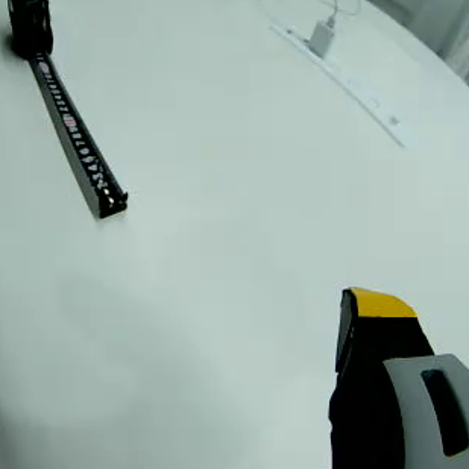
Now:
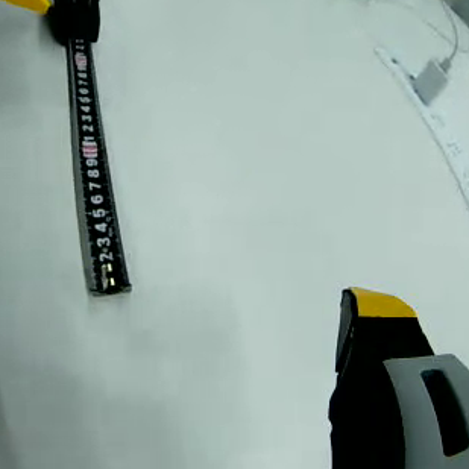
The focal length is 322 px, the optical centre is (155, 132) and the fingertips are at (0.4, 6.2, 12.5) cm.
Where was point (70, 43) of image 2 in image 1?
[32, 56]
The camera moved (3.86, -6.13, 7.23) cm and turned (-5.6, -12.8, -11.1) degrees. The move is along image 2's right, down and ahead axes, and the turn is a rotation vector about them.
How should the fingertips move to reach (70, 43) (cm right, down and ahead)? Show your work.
Same point in image 1: (32, 56)
Lens distortion: too large to triangulate
Depth by eye ≈ 29.9 cm
Right of the camera ≈ -8.3 cm
Down from the camera ≈ -8.7 cm
From the fingertips = (right, down, depth) - fingertips = (-8.3, -8.7, 29.9) - (0.4, 6.2, 12.5) = (-8.7, -14.9, 17.4) cm
Is that point where the fingertips would close? no
